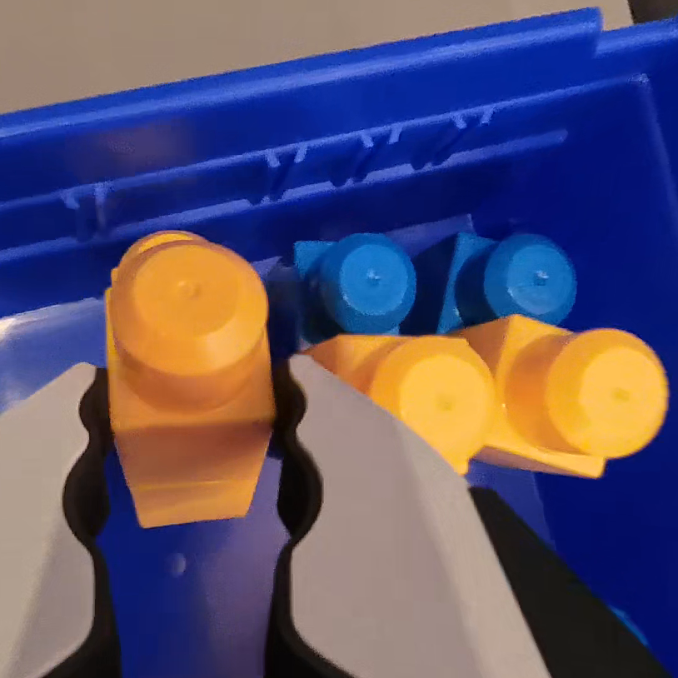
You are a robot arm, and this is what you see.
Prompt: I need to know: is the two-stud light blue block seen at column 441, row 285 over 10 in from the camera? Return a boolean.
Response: false

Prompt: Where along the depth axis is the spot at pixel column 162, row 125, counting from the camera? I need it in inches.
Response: approximately 5.1 in

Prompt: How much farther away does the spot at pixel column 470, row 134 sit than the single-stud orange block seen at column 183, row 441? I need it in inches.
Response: approximately 2.3 in

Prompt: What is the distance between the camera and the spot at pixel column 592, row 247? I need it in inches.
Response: approximately 8.3 in

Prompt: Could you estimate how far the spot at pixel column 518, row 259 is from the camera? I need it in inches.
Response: approximately 7.5 in

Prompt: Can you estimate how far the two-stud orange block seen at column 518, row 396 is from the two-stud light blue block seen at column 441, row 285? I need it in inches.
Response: approximately 2.1 in

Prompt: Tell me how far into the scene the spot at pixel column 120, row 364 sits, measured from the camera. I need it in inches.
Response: approximately 4.7 in

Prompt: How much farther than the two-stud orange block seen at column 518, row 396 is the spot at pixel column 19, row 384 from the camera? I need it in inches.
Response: approximately 1.5 in

